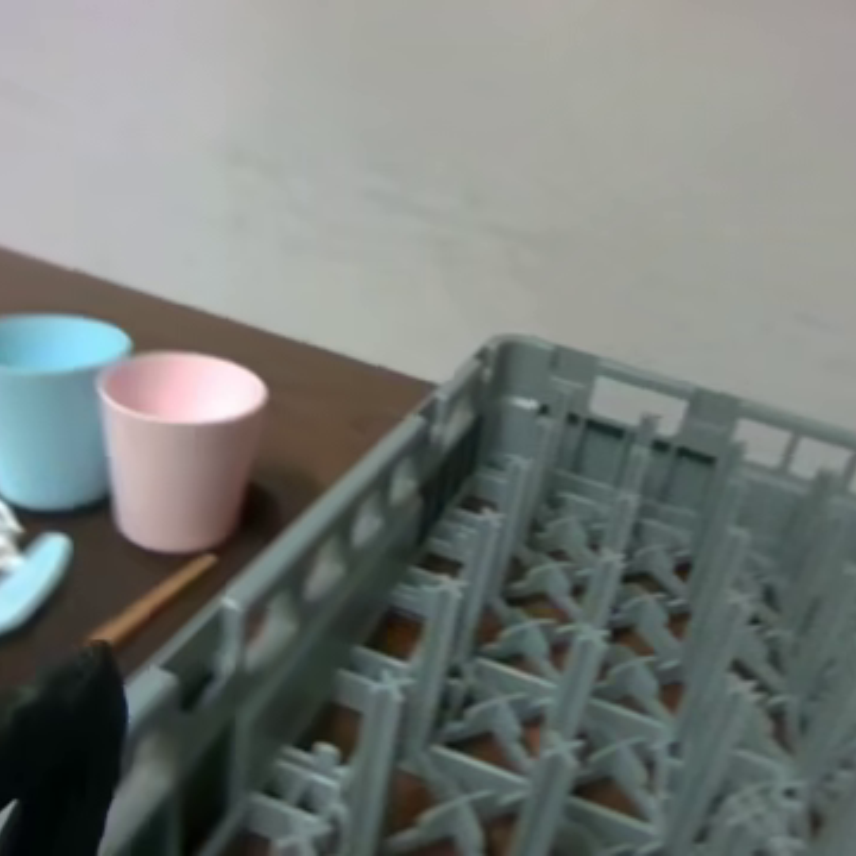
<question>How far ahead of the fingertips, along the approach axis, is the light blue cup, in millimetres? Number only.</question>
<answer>259</answer>
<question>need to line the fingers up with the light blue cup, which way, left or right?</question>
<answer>left</answer>
